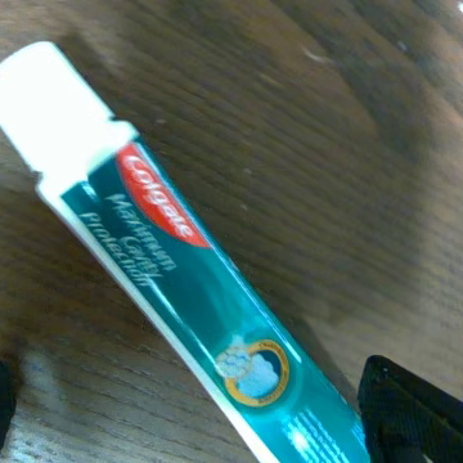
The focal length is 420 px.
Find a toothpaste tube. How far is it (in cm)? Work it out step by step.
Pixel: (108, 190)
Edge pixels: (134, 300), (212, 240)
Apparent size = √((212 - 134)² + (300 - 240)²) = 98 px
Actual size ≈ 1.9 cm
Depth = focal length · actual size / apparent size = 420 · 1.9 / 98 = 8.1 cm
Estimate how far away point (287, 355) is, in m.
0.091
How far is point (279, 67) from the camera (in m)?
0.098
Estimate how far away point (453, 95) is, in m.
0.108
